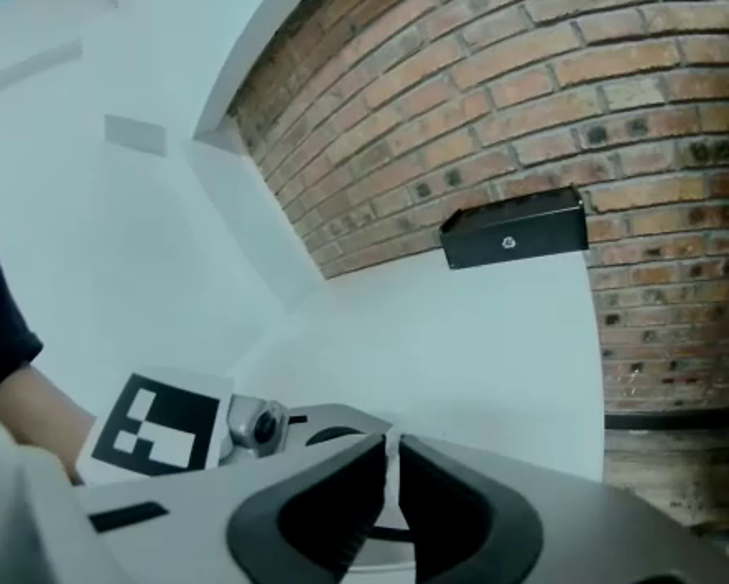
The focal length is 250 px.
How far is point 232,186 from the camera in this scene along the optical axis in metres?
0.769

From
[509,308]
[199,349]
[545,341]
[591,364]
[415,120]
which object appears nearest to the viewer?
[591,364]

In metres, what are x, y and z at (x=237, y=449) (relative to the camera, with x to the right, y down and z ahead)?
(-0.071, 0.083, 0.114)

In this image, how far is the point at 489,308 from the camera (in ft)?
1.016

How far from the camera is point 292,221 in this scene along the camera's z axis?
0.870m

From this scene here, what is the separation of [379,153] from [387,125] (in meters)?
0.068

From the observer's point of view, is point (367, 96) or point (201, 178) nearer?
point (367, 96)

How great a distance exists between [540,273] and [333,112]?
1.917 feet

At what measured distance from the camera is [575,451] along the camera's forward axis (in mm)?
116

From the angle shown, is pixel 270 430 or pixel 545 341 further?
pixel 545 341

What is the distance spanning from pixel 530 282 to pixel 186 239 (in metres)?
0.862

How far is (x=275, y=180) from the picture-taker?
2.625 ft

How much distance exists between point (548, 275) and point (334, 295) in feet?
1.804

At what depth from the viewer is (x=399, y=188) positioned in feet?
1.888

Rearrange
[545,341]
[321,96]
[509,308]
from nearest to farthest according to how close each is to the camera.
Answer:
[545,341], [509,308], [321,96]

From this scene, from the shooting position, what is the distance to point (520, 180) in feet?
1.340

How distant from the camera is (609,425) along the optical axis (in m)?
0.523

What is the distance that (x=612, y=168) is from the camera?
11.43 inches

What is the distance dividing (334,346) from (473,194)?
41.9cm

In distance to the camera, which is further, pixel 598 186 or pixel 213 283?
pixel 213 283

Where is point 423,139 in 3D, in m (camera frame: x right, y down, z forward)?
(0.115, -0.324, 0.477)

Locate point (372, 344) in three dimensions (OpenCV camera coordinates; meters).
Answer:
(0.012, 0.084, 0.393)

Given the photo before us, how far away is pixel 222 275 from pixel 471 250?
701mm
